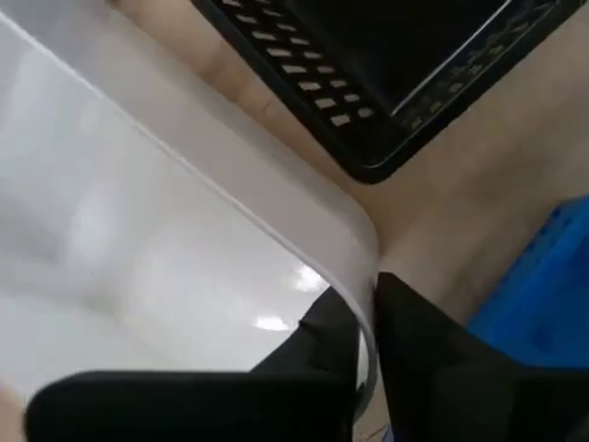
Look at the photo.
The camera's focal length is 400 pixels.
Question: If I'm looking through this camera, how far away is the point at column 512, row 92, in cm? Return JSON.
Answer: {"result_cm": 13.6}

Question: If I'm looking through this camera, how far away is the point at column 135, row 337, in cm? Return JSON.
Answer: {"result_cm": 20.8}

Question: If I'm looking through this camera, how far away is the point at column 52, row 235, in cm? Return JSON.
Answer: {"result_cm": 21.1}

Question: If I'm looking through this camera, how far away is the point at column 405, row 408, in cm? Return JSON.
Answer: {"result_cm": 6.9}

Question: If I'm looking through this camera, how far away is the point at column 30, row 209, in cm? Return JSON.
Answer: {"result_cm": 21.1}

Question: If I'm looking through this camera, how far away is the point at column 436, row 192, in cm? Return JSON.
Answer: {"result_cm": 15.2}

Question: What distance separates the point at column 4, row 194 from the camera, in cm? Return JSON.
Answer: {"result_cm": 21.0}

